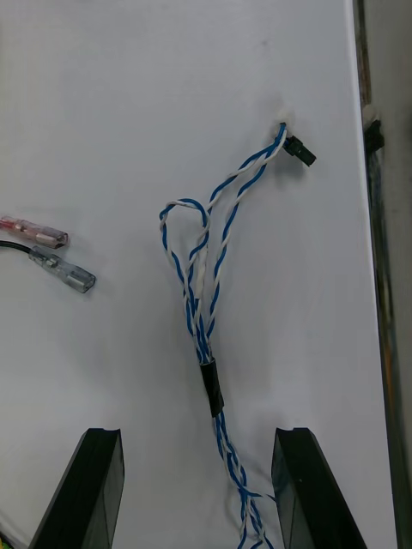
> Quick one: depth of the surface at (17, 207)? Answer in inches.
4.4
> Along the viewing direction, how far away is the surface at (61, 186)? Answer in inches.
4.3
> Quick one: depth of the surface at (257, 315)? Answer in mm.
116
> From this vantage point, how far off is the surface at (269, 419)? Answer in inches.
4.9
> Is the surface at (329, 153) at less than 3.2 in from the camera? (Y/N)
N
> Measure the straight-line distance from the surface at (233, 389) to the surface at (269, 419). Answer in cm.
1.8
